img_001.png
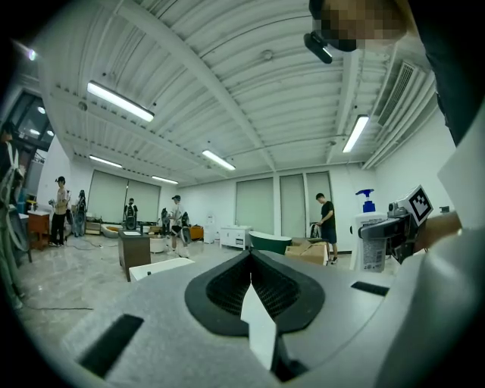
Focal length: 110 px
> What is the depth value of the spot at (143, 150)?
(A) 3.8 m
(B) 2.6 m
(B)
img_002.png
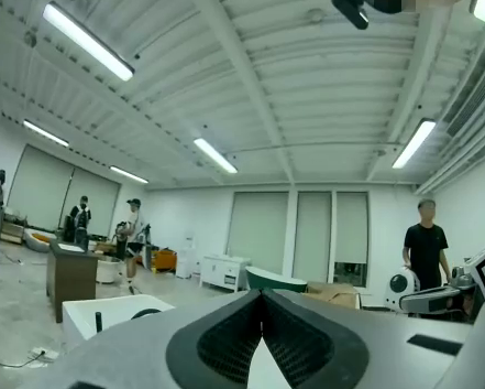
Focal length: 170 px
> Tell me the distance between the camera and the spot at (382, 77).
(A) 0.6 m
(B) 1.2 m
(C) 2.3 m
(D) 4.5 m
(B)
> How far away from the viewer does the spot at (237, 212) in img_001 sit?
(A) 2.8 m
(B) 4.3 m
(B)
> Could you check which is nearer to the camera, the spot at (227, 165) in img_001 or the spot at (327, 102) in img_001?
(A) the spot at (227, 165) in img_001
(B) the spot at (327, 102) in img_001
(B)
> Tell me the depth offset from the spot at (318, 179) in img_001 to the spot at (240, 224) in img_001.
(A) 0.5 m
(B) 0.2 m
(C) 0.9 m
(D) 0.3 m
(C)
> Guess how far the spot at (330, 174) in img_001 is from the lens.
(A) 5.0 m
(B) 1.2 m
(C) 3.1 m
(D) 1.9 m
(C)
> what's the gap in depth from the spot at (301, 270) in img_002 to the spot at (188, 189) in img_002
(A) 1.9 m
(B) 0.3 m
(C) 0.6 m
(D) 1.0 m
(A)
